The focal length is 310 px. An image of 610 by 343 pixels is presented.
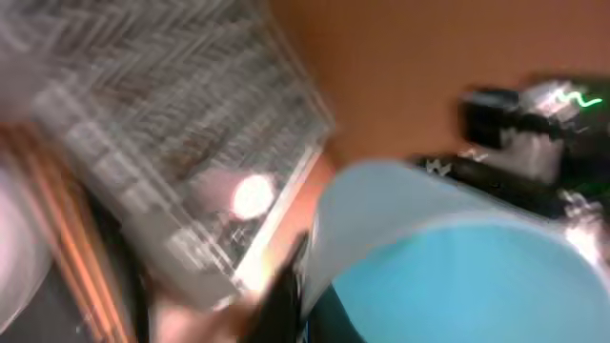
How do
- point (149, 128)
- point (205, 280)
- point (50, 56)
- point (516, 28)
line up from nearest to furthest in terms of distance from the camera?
1. point (50, 56)
2. point (205, 280)
3. point (149, 128)
4. point (516, 28)

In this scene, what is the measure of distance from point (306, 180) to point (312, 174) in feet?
0.12

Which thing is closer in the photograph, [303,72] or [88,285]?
[88,285]

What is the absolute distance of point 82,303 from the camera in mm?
313

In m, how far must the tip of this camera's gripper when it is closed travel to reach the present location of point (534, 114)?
0.21

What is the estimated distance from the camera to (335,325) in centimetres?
6.0

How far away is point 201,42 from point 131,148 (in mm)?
312

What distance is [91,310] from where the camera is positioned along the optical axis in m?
0.32

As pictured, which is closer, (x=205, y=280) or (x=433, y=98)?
(x=205, y=280)

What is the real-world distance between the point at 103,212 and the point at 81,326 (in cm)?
11.6

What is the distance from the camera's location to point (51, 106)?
1.013 feet

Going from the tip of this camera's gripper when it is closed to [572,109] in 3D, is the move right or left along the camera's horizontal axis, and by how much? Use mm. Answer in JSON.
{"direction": "right", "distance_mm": 220}

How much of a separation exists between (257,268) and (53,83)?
0.38 meters

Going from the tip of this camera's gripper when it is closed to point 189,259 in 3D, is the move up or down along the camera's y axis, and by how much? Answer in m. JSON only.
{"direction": "down", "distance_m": 0.073}

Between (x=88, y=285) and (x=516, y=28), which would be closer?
(x=88, y=285)

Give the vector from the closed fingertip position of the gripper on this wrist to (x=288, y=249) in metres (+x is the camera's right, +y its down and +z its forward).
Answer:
(-0.034, 0.118, 0.518)

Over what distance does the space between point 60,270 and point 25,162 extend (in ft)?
0.37

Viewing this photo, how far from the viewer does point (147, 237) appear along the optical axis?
37.1 centimetres

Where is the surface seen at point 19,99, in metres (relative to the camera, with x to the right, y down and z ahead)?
(-0.292, -0.074, 0.312)

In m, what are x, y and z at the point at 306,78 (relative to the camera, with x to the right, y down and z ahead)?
(0.001, -0.240, 0.793)

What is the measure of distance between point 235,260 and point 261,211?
109 mm

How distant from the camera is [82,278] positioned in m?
0.32

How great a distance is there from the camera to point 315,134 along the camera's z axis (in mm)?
763

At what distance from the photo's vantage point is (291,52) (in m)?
0.77

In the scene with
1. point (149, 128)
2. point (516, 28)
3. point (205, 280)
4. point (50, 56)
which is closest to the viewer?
point (50, 56)

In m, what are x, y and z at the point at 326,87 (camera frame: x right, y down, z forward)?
(0.056, -0.234, 0.849)

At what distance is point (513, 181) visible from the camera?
0.754 ft
